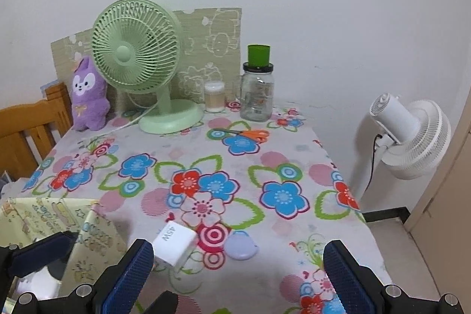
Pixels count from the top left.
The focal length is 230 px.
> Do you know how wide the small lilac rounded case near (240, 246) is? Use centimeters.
4.1
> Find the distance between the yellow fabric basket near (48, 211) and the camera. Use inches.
9.1
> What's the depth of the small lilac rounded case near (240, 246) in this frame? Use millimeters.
297
